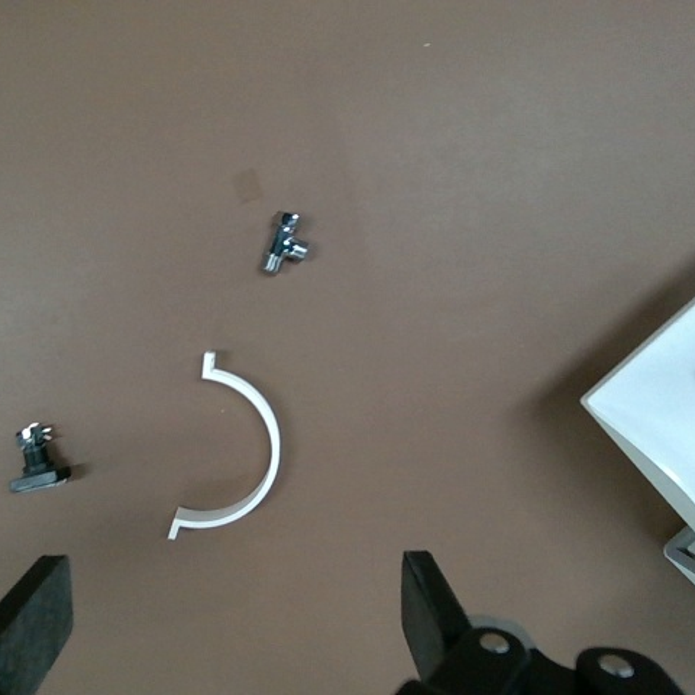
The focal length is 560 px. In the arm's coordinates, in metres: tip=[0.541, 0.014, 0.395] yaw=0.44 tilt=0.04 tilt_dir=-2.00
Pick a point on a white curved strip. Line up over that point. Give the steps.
White curved strip: pixel (188, 517)
Spot straight below the gripper: (277, 371)
Error right in the image ~ -0.090 m
Error up in the image ~ -0.144 m
Image right, in the arm's axes = (cos(yaw), sin(yaw)) = (cos(0.44), sin(0.44)) = (0.905, 0.426)
Image up, in the arm's axes = (-sin(yaw), cos(yaw)) = (-0.426, 0.905)
Move = error right * image right + error up * image up = -0.090 * (0.905, 0.426) + (-0.144) * (-0.426, 0.905) = (-0.020, -0.169) m
Goal = tip + move = (0.541, 0.014) + (-0.020, -0.169) = (0.521, -0.155) m
Length of the move = sqrt((-0.020)**2 + (-0.169)**2) = 0.170 m
Lined up to begin with (within 0.02 m)? 0.170 >= 0.02, so no
